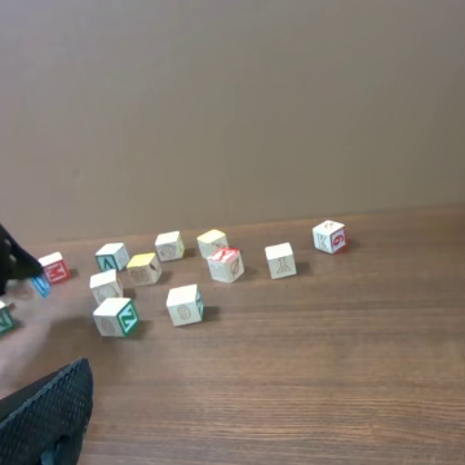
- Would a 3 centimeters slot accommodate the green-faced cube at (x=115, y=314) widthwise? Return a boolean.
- false
